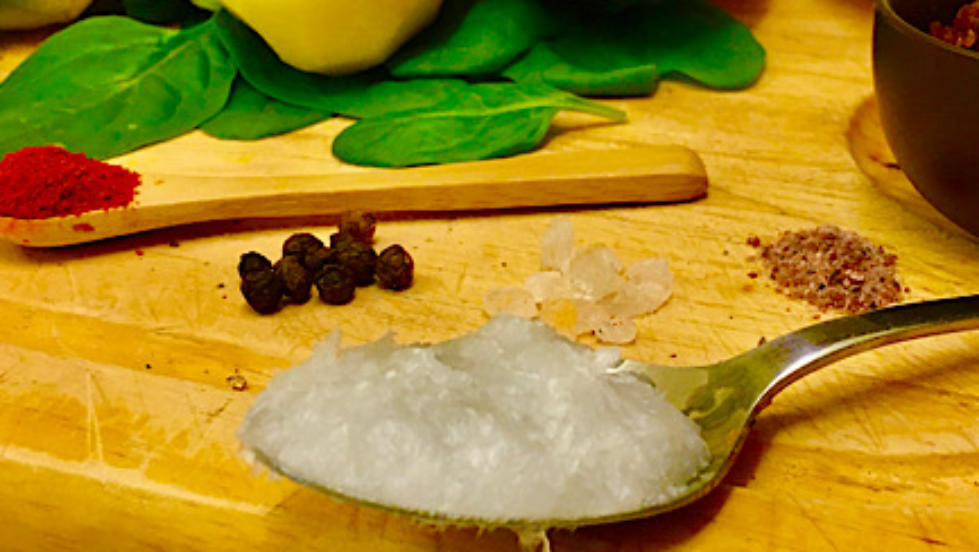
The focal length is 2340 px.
Input: In the actual world, point (607, 483) is how far from the brown ground spice near (833, 270)? A rough figure will do.
Output: Approximately 7 cm.
Input: Distance from camera to point (607, 483): does it exceed 60 cm? Reply YES or NO.
Output: NO.
Input: Need depth of point (310, 96) from the camera. A rough figure will do.
Output: Approximately 40 cm.
Input: Depth-wise, which is further back, point (89, 412) or the wooden spoon near (380, 195)?
Output: The wooden spoon near (380, 195).
Input: Measure how far point (835, 195) and the wooden spoon near (380, 195) are from each other. A rough figure will do.
Output: Approximately 7 cm.
Input: How far from the camera would you say the brown ground spice near (833, 270) is? A rough figure will do.
Output: Approximately 35 cm.
Input: Are the camera and point (835, 195) separated by more than 61 cm? Reply YES or NO.
Output: NO.
